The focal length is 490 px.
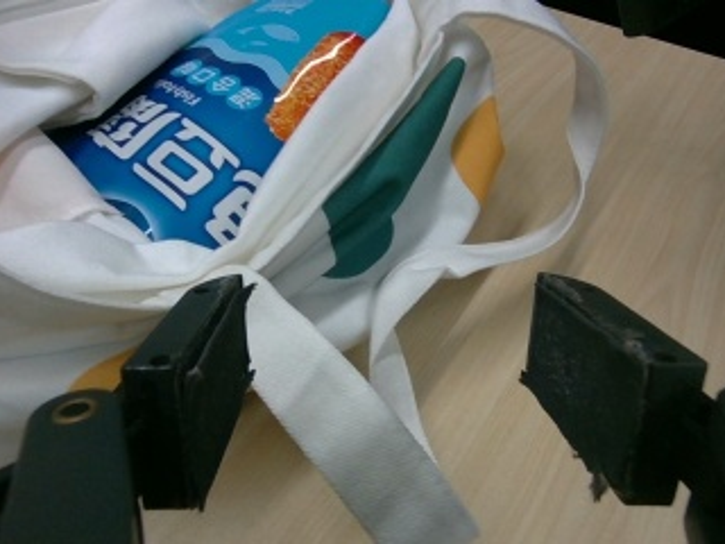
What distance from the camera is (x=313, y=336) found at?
13.4 cm

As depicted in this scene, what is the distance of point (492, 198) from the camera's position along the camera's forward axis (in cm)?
32.1

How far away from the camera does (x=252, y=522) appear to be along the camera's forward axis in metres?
0.194

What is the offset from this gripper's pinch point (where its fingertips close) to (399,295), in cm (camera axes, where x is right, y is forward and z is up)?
(0.8, 8.8, -0.2)

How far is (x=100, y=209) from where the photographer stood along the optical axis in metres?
0.189

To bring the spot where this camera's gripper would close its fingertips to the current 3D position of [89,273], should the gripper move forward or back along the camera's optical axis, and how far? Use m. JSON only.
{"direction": "forward", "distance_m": 0.037}

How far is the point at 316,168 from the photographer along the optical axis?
19.4 cm

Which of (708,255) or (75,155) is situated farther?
(708,255)

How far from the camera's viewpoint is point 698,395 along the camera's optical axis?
6.8 centimetres

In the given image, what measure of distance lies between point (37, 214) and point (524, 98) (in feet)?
1.157

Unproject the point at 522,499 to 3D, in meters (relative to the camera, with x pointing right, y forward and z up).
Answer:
(0.066, 0.206, -0.095)

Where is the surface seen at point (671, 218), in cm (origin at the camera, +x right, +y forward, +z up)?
(19.8, 31.8, 3.4)

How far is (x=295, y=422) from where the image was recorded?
0.127 metres

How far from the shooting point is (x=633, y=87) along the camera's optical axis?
419mm

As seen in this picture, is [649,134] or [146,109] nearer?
[146,109]

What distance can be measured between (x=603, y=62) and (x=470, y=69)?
27.3cm

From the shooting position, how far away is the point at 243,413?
0.222 meters

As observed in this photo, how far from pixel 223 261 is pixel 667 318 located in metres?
0.238

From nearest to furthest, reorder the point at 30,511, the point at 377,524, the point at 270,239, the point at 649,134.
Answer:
the point at 30,511 → the point at 377,524 → the point at 270,239 → the point at 649,134

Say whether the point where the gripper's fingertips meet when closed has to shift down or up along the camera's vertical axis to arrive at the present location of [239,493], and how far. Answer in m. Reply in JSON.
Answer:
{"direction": "down", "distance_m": 0.084}

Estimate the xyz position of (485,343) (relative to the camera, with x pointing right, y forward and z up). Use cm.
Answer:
(6.3, 25.2, -3.6)

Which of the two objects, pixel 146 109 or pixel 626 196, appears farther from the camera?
pixel 626 196

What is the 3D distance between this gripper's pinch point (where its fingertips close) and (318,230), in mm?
79

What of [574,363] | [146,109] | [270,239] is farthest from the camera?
[146,109]

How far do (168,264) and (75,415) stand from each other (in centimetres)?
11.0

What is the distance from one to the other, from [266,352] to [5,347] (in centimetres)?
8.4

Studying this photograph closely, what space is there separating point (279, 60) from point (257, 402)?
168 millimetres
